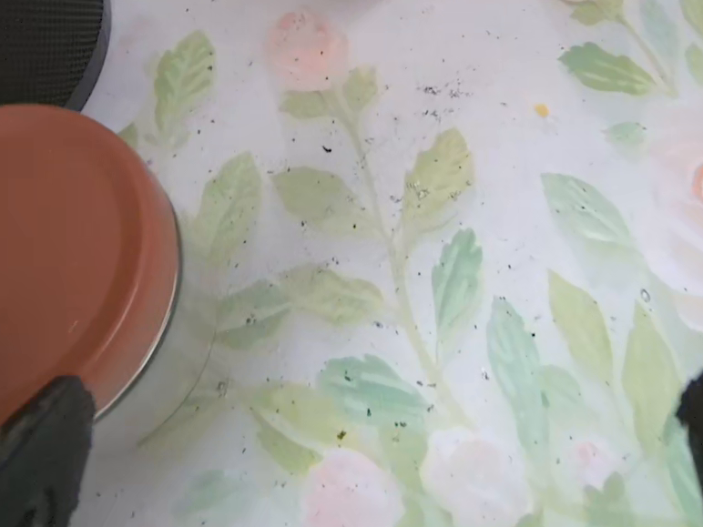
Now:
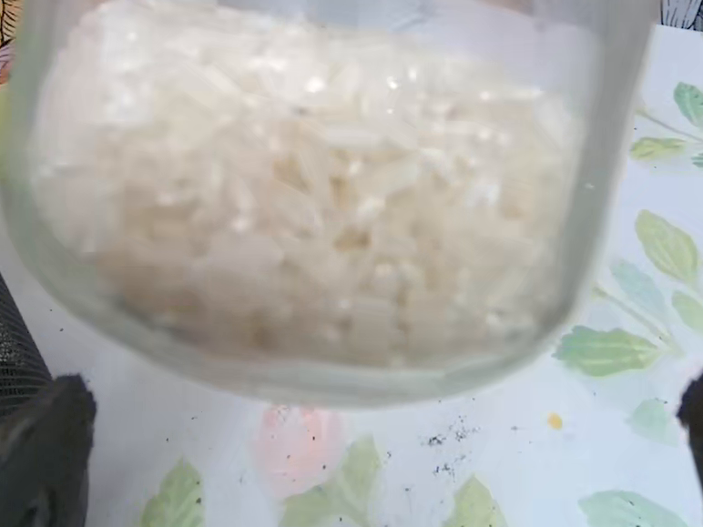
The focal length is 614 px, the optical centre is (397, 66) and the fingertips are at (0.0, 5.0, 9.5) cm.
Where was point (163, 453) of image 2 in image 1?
[182, 20]
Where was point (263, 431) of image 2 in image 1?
[277, 32]
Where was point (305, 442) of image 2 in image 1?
[313, 53]
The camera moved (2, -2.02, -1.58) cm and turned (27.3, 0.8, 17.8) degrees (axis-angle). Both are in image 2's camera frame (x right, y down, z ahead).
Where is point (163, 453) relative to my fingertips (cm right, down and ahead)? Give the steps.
Same point in image 1: (182, 20)
Lens distortion: small, but non-square pixels can throw off triangulation
Depth by eye ≈ 29.8 cm
Right of the camera ≈ -11.4 cm
Down from the camera ≈ 17.6 cm
From the fingertips = (right, down, depth) - fingertips = (-11.4, 17.6, 29.8) - (0.0, 5.0, 9.5) = (-11.4, 12.6, 20.3) cm
Between the fingers? no
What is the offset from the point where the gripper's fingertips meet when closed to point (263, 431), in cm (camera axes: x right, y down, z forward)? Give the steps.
Same point in image 1: (277, 32)
Lens distortion: small, but non-square pixels can throw off triangulation
Depth by eye ≈ 30.2 cm
Right of the camera ≈ -6.6 cm
Down from the camera ≈ 16.9 cm
From the fingertips = (right, down, depth) - fingertips = (-6.6, 16.9, 30.2) - (0.0, 5.0, 9.5) = (-6.6, 11.9, 20.7) cm
Between the fingers? no
